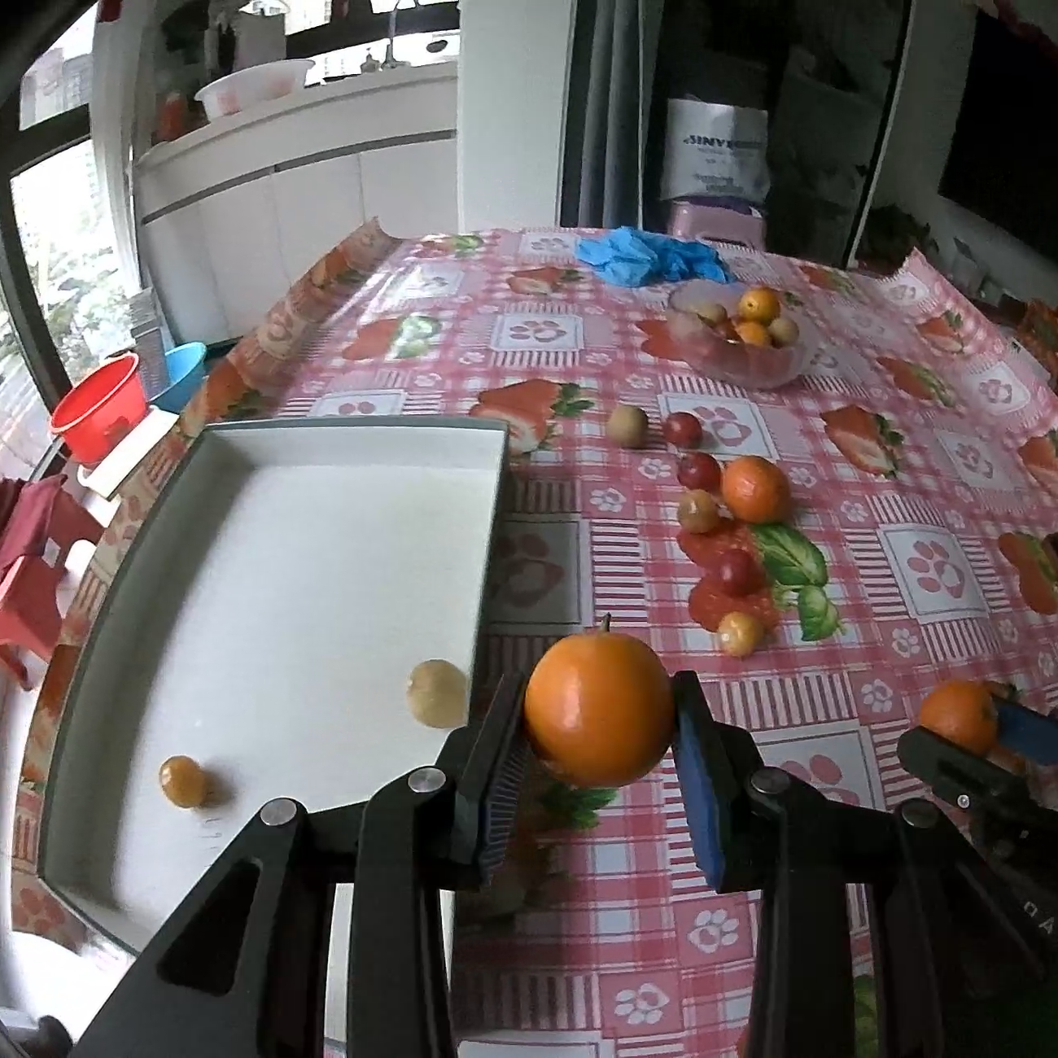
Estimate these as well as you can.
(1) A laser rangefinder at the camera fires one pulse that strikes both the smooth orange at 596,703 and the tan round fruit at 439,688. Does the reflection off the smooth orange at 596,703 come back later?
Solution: no
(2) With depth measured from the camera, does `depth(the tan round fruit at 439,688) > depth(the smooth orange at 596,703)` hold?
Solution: yes
